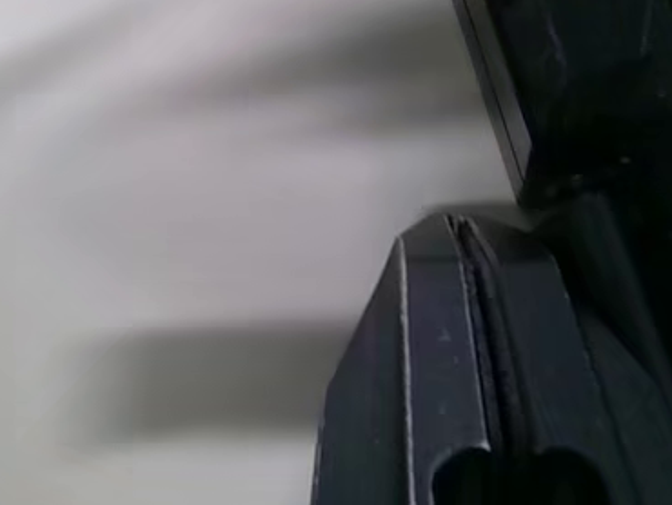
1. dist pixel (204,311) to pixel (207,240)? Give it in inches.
0.4 in.
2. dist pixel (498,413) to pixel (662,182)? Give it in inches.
1.1 in.
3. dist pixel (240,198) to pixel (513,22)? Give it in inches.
1.9 in.
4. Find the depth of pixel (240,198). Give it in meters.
0.105 m.
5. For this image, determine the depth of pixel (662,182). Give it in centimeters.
7.1 cm.
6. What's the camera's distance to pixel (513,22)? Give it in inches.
2.9 in.
